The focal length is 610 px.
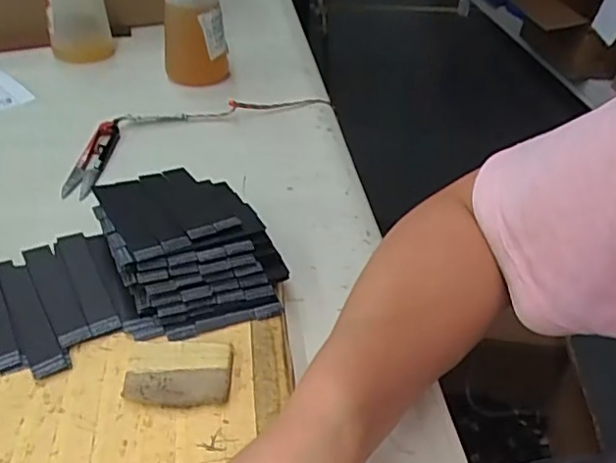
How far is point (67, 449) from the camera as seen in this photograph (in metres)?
0.290

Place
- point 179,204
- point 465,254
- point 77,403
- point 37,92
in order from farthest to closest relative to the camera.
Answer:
point 37,92
point 179,204
point 465,254
point 77,403

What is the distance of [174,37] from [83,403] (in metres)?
0.449

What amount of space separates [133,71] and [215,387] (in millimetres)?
462

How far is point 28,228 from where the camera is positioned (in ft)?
1.488

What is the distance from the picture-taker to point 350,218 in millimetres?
460

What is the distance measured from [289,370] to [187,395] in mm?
56

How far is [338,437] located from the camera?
21.8cm

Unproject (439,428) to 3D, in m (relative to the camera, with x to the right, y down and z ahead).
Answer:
(0.068, 0.102, 0.315)

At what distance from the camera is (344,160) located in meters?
0.522

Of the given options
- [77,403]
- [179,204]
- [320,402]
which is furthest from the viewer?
[179,204]

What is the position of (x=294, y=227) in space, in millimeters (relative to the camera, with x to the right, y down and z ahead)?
(-10, -3, 447)

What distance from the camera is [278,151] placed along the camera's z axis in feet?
1.784

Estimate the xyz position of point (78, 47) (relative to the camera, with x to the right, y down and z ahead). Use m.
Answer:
(-0.261, -0.209, 0.694)

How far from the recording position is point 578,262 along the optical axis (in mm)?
301

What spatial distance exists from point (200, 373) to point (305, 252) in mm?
134

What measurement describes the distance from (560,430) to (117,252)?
1.095 m

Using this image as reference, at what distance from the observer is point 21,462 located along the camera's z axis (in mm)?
284

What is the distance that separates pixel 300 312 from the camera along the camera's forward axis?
387 mm

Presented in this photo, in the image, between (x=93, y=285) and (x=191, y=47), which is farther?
(x=191, y=47)

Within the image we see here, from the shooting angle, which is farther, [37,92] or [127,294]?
[37,92]

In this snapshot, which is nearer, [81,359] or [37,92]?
[81,359]
